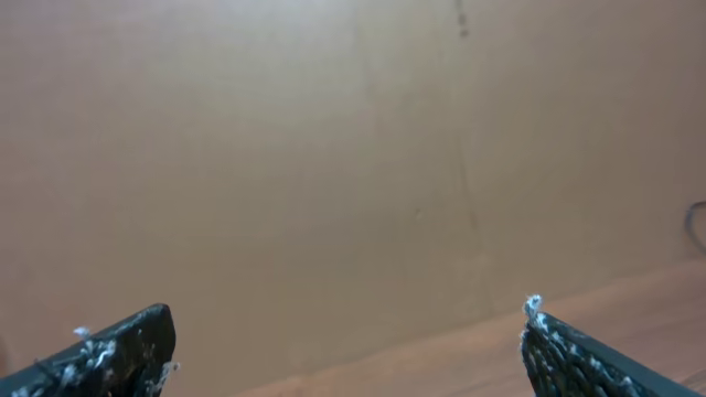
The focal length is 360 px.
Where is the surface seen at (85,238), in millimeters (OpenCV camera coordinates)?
(-449, 67, 592)

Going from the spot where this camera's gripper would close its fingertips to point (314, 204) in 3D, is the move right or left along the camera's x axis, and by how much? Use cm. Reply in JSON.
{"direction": "left", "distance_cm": 6.8}

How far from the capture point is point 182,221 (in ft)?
1.985

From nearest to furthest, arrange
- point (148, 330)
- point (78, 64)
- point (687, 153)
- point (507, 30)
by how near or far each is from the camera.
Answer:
point (148, 330) → point (78, 64) → point (507, 30) → point (687, 153)

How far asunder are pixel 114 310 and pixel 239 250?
234mm

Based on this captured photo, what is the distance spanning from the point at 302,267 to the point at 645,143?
69.2cm

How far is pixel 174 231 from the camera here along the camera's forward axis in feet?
1.984

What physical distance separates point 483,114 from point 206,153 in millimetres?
490

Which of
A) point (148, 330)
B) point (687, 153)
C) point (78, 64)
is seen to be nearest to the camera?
point (148, 330)

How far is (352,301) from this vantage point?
64.3 cm

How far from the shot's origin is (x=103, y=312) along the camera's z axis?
601 mm

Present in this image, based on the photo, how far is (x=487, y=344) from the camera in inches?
22.36

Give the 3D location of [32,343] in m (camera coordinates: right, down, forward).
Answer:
(-0.538, 0.242, 0.594)

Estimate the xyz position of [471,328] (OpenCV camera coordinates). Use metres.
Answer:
(0.205, 0.227, 0.626)

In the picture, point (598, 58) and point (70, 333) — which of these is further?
point (598, 58)

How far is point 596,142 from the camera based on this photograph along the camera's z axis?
672 mm

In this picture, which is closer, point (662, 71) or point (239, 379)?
point (239, 379)

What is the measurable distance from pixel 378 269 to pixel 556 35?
0.535 meters

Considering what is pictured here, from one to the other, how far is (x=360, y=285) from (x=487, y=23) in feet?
1.702

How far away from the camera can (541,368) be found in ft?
0.285

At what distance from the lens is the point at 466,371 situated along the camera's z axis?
1.697 feet

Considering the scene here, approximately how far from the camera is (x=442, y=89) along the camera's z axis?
635 millimetres

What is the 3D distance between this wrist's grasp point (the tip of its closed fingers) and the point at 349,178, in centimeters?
53.8

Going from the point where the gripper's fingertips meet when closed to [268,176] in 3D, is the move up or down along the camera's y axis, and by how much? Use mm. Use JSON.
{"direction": "up", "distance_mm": 71}

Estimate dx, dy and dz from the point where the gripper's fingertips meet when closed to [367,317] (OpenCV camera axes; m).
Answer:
(0.025, 0.180, 0.552)

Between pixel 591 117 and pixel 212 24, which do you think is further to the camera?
pixel 591 117

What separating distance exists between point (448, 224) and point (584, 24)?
1.459 ft
